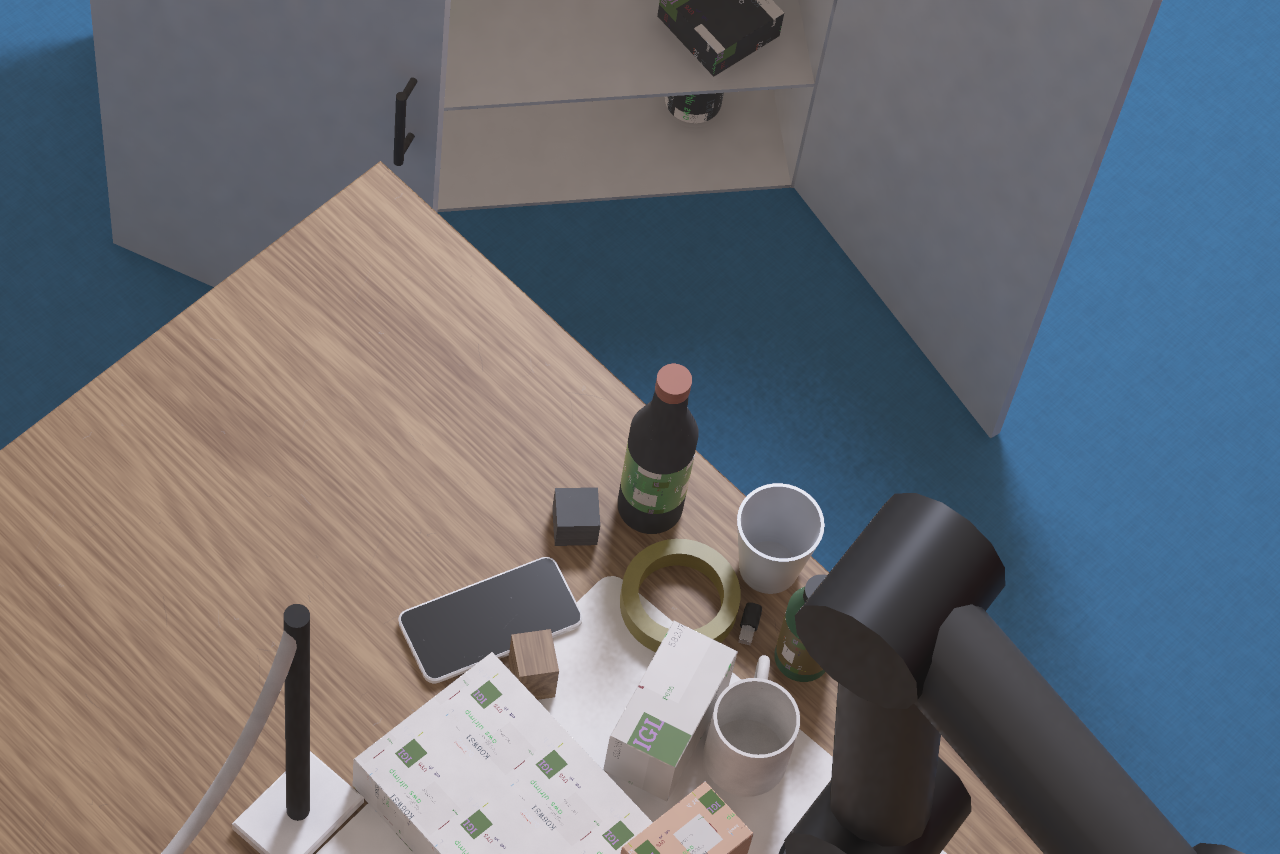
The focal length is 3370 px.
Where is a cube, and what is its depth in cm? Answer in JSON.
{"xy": [576, 516], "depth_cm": 299.1}
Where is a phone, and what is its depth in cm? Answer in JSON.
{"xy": [488, 618], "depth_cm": 296.6}
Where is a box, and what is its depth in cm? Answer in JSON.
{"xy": [669, 711], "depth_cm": 286.5}
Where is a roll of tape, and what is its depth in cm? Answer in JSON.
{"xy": [678, 557], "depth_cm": 300.2}
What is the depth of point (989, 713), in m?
2.372
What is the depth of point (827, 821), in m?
2.687
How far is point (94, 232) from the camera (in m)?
3.997
